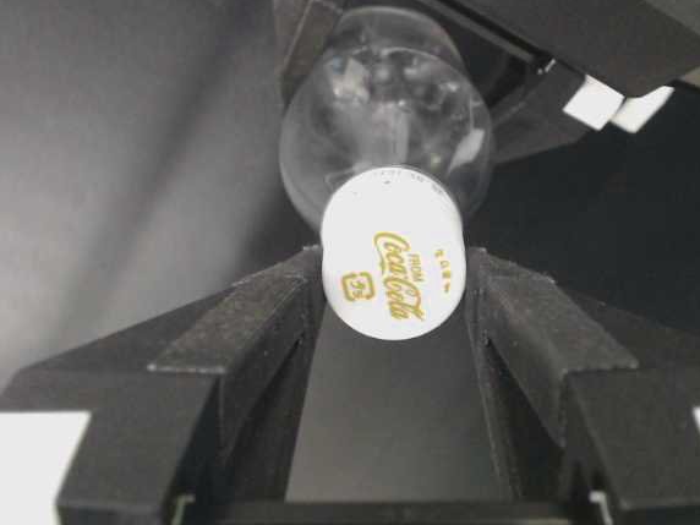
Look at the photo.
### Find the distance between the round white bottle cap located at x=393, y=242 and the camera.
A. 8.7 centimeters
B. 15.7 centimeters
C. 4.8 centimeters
B

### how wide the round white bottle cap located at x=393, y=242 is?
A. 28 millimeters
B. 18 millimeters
A

